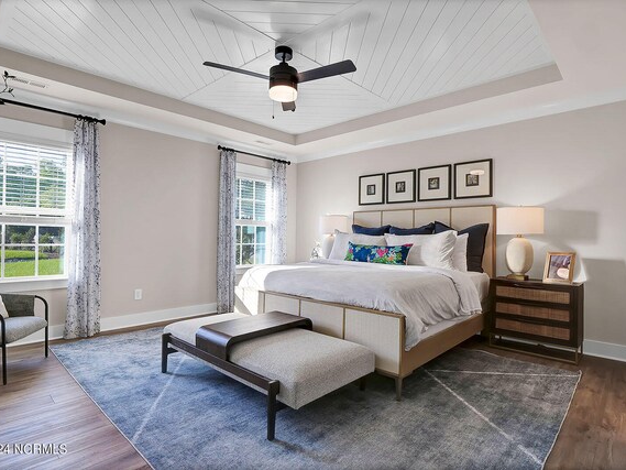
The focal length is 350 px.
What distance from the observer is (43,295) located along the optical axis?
3.77 metres

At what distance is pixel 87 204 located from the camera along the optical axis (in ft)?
12.9

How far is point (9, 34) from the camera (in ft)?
9.28

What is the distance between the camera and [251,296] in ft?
12.2

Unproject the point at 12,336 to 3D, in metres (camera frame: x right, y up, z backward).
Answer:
(-2.34, -0.79, -2.80)

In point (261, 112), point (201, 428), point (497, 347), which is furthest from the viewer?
point (261, 112)

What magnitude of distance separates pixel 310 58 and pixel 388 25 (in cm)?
77

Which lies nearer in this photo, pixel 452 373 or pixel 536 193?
pixel 452 373

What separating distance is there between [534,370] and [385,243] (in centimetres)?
198

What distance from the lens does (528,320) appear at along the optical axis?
333 centimetres

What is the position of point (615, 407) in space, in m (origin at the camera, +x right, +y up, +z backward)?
(2.04, -1.16, -2.31)

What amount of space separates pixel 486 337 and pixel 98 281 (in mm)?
4378

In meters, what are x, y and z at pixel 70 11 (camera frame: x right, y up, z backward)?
(-1.69, 1.56, -2.50)

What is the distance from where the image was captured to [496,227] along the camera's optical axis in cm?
394

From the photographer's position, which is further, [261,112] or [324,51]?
[261,112]

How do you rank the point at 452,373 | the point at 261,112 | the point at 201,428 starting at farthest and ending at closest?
the point at 261,112, the point at 452,373, the point at 201,428

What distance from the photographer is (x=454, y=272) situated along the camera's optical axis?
10.8 ft

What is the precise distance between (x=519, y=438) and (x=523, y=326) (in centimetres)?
169

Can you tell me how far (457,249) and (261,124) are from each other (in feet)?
10.3

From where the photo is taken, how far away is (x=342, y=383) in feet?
7.20

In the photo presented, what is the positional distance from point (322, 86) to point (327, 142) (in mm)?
1702

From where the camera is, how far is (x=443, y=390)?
259cm

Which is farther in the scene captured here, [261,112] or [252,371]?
[261,112]
